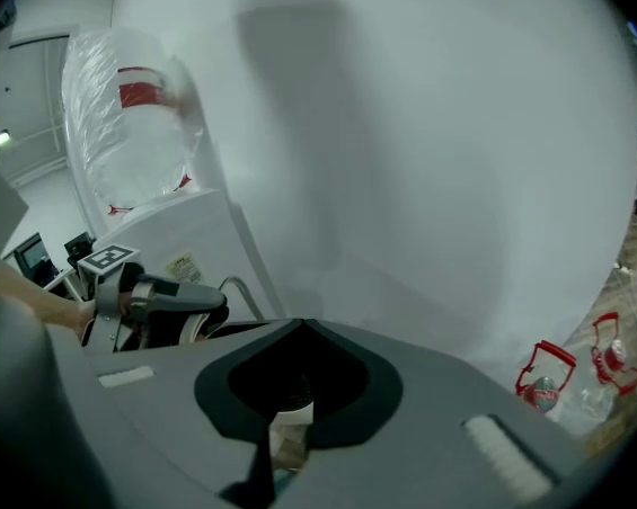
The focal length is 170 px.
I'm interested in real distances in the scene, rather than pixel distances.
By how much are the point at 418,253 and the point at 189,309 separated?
33.1 centimetres

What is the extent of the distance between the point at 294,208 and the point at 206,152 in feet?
0.83

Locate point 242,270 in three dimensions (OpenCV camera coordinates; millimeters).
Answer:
(-177, 40, 379)

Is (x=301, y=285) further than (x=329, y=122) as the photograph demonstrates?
Yes

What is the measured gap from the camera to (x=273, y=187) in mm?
304

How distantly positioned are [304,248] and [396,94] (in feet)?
1.01

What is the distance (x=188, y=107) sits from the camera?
246mm

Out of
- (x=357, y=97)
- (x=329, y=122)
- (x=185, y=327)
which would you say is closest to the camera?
(x=185, y=327)

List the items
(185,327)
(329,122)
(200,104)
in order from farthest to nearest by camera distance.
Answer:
(200,104) → (329,122) → (185,327)

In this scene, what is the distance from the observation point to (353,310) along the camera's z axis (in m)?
0.41

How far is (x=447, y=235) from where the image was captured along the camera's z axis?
233 millimetres

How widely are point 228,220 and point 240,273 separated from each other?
4.94 inches

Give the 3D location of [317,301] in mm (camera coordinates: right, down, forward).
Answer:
(-3, 123, 442)

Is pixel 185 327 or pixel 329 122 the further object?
pixel 329 122

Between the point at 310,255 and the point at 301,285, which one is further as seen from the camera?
the point at 301,285

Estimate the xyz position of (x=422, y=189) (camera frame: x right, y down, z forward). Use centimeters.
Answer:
(15.1, -9.1, 21.4)

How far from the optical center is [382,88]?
0.515ft

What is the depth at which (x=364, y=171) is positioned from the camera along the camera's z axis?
0.762 feet

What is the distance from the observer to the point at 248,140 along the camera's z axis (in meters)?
0.26

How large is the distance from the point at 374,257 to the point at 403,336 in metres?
0.25

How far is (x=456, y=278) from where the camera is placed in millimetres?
262

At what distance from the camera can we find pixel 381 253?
0.30 m

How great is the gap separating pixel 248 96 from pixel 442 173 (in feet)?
1.12
